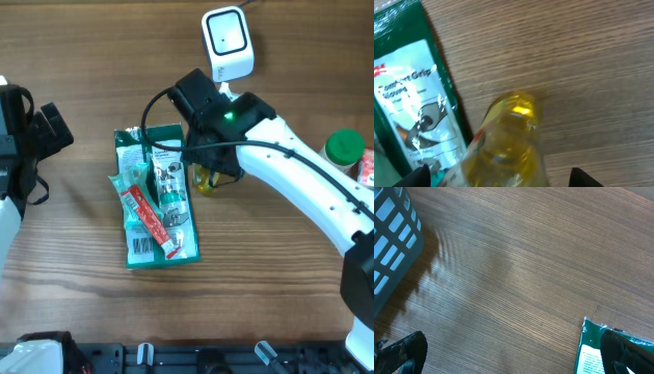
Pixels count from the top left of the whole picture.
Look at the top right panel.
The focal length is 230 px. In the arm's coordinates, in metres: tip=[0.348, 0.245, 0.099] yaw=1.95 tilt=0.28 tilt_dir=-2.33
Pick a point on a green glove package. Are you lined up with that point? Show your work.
Green glove package: pixel (398, 97)
Where the gripper would land: (514, 112)
Error right in the image ≈ -0.097 m
Error up in the image ≈ 0.013 m
Image right, in the arm's axes = (cos(yaw), sin(yaw)) = (cos(1.95), sin(1.95)) = (-0.370, 0.929)
Image up, in the arm's axes = (-sin(yaw), cos(yaw)) = (-0.929, -0.370)
Move = error right × image right + error up × image up = -0.097 × (-0.370, 0.929) + 0.013 × (-0.929, -0.370) = (0.024, -0.095) m
Target = tip + move = (0.348, 0.245) + (0.024, -0.095) = (0.372, 0.150) m
Length of the move = √(0.024² + (-0.095)²) = 0.098 m
Lined up (within 0.02 m)? 0.098 ≥ 0.02, so no
